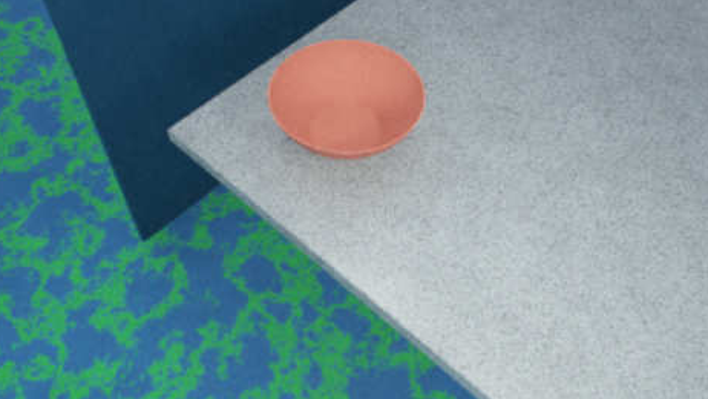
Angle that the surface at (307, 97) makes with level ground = 48°
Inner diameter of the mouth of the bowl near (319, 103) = 9.8 in
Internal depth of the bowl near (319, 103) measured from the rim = 3.5 in
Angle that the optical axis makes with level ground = 54°
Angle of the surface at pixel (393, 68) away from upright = 28°
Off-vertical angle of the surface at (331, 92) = 44°
